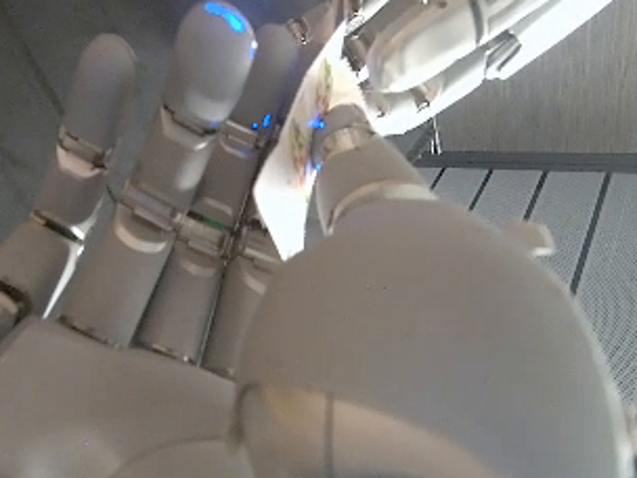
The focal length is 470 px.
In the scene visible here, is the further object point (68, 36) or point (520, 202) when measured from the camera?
point (520, 202)

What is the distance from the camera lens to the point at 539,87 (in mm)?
2506

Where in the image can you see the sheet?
[292, 181]

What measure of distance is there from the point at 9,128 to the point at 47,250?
1.316 feet

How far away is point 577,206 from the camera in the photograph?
7.852ft

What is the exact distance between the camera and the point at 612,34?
224.5 centimetres

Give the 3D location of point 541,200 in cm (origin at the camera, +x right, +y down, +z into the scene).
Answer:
(96.1, -16.3, 245.8)

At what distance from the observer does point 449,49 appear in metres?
0.162

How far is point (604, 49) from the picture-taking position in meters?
2.295

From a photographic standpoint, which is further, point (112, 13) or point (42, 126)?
point (112, 13)

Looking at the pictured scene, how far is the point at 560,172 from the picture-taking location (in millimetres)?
2602

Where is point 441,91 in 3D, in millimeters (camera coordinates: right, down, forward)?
(52, -63, 236)

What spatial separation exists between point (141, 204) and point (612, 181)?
8.861ft

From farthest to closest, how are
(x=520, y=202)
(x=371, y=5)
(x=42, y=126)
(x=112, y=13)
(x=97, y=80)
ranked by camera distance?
(x=520, y=202) → (x=112, y=13) → (x=42, y=126) → (x=371, y=5) → (x=97, y=80)

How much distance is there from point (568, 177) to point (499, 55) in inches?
101.02

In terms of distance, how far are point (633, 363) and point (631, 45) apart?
121.6cm

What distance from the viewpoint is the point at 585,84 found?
7.918 ft

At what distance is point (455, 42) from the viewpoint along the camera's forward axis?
0.161 metres
